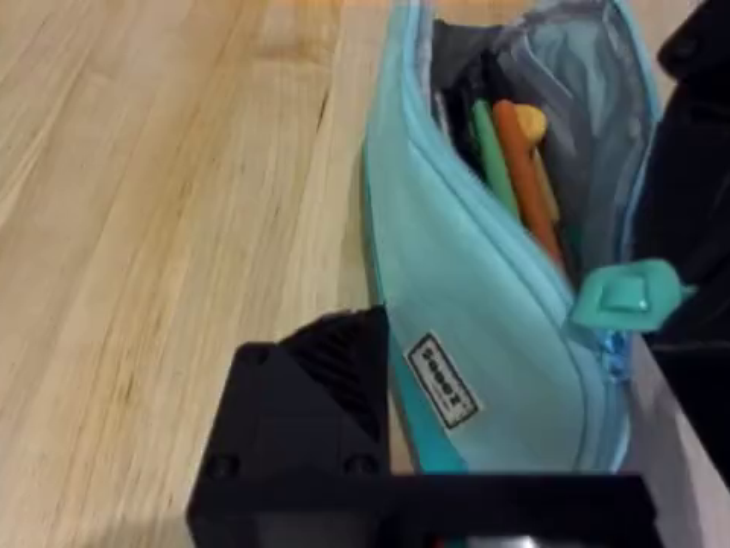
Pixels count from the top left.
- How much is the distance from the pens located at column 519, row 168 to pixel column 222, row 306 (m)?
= 0.147
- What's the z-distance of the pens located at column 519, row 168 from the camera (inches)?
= 9.5
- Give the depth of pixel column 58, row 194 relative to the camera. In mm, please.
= 282
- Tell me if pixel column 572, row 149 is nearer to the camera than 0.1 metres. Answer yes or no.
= No
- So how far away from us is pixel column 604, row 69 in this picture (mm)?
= 236
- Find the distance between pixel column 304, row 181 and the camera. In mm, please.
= 289
